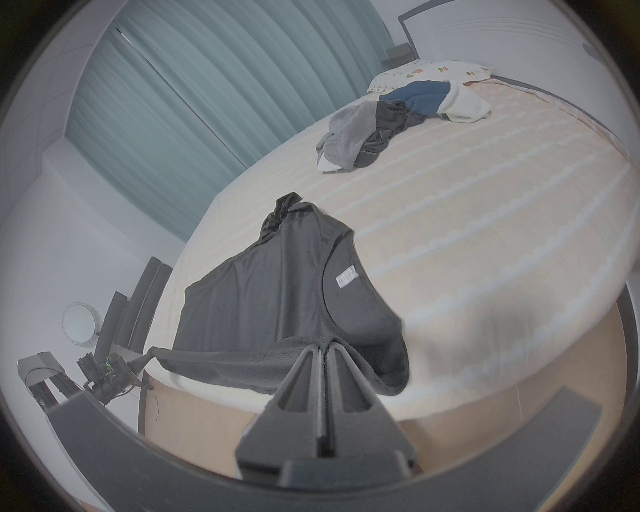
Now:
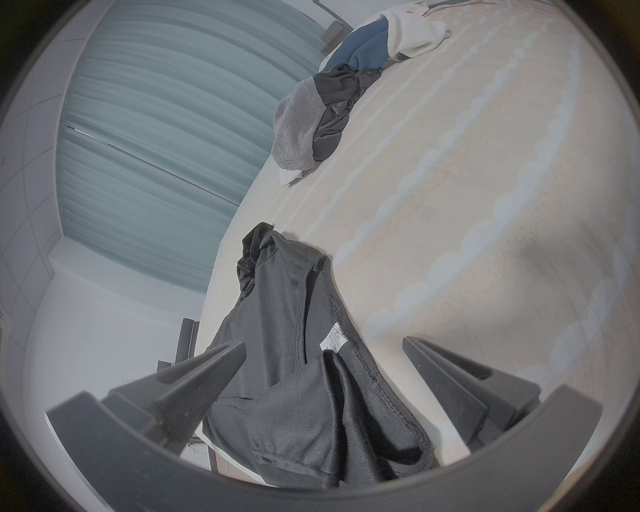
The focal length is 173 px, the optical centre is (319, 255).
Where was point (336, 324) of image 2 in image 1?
[351, 266]
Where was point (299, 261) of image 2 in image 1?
[332, 227]
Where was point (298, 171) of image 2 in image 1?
[338, 167]
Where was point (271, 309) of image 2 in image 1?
[294, 254]
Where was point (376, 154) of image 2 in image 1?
[399, 182]
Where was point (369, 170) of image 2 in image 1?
[392, 191]
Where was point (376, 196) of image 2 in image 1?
[392, 208]
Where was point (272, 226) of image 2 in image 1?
[301, 197]
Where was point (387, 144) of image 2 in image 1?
[408, 180]
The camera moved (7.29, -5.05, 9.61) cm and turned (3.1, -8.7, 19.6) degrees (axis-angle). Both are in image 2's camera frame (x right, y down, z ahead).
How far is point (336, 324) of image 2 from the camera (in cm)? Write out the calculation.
In image 1: (351, 266)
Lens distortion: small
With the camera's turn undone = (351, 266) rotated by (-3.1, 8.7, -19.6) degrees = (382, 259)
Parallax in y = 259 − 324 = -65 px
Pixels from centre = 259 − 255 = 4 px
Depth = (focal length × move down − pixels from centre × move ahead) ÷ parallax = (173 × (-5.05) − 4 × 9.61) ÷ (-65) = (-873.65 − 38.44) ÷ (-65) = -912.09 ÷ (-65) = 14.0 cm
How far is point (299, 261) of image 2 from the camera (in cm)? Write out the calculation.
In image 1: (332, 227)
Lens distortion: small
With the camera's turn undone = (332, 227) rotated by (-3.1, 8.7, -19.6) degrees = (349, 229)
Parallax in x = 349 − 299 = 50 px
Pixels from centre = 349 − 319 = 30 px
Depth = (focal length × move right − pixels from centre × move ahead) ÷ parallax = (173 × 7.29 − 30 × 9.61) ÷ 50 = (1261.17 − 288.3) ÷ 50 = 972.87 ÷ 50 = 19.5 cm
